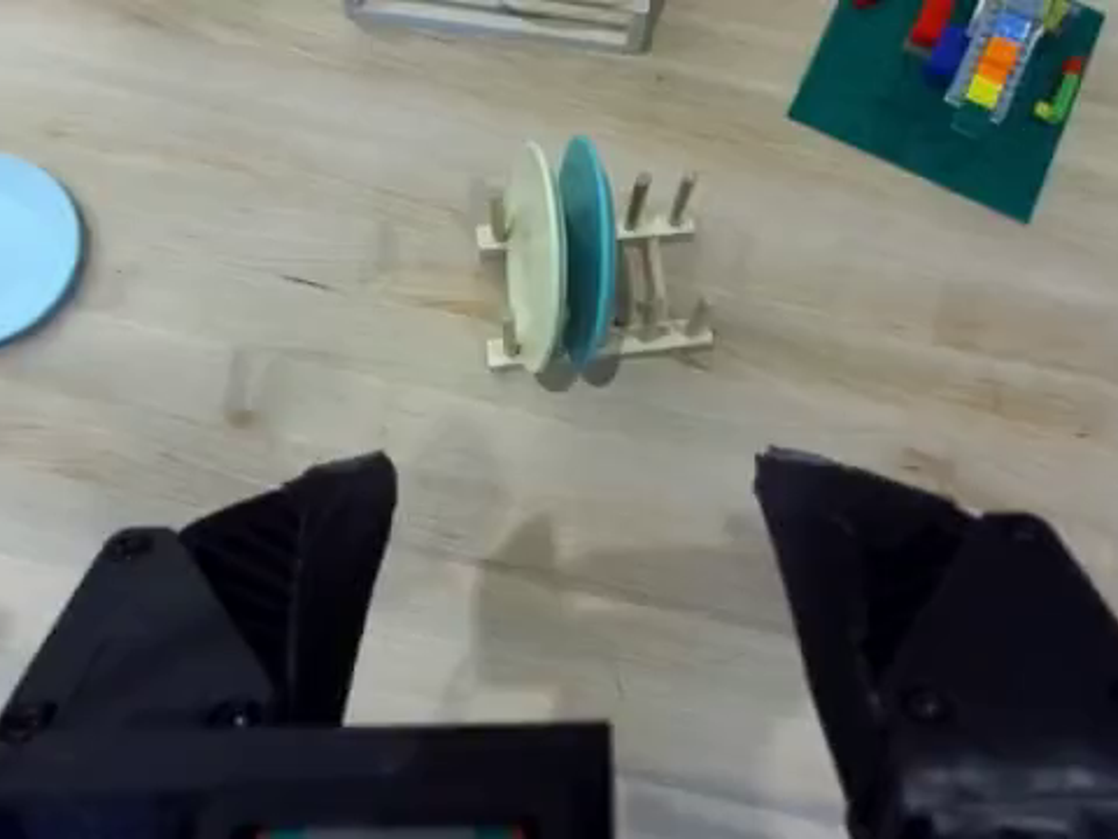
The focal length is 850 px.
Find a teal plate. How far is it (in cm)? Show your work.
Pixel: (583, 173)
Edge pixels: (585, 138), (592, 359)
Span in the image = √((592 − 585)² + (359 − 138)²) = 221 px
Physical span ≈ 10.5 cm
Depth = focal length × physical span / span in the image = 850 × 10.5 / 221 = 40.4 cm
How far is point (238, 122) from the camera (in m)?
0.51
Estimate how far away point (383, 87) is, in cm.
51.5
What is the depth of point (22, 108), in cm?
50.0
